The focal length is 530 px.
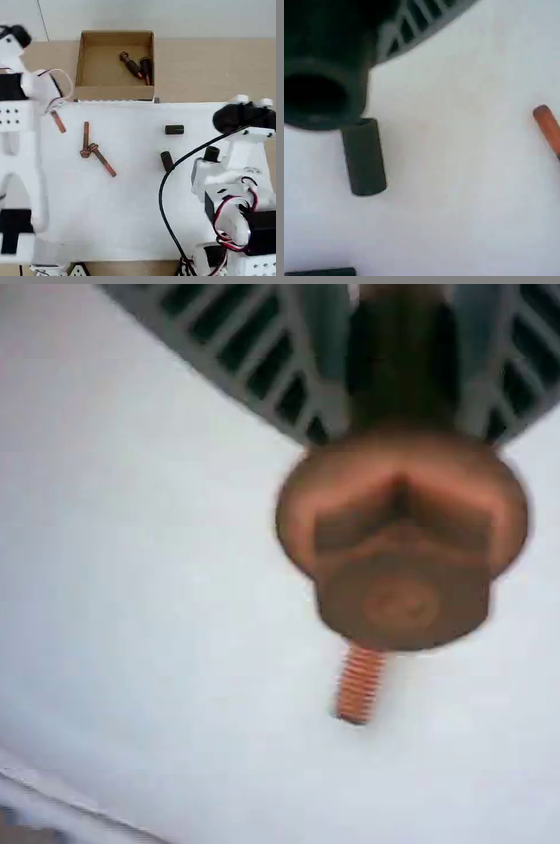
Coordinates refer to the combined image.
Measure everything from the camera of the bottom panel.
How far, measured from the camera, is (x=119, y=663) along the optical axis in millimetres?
270

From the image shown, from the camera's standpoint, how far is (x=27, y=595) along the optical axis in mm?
258

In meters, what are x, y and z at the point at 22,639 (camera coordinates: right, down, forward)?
(-0.127, 0.037, 0.259)

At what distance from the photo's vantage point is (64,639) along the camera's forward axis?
0.263 meters

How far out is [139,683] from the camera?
0.895 ft

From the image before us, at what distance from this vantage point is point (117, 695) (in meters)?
0.271

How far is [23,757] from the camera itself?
262 mm

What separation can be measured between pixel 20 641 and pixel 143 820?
11.3 cm

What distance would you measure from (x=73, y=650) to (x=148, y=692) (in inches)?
1.75

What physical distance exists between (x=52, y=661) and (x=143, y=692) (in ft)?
0.158

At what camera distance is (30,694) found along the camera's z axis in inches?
10.29

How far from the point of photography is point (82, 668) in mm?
266

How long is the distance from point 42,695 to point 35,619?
3.9 cm

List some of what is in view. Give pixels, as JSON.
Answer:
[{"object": "copper bolt", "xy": [402, 546]}]

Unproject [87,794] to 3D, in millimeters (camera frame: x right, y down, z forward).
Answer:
(-99, 119, 270)
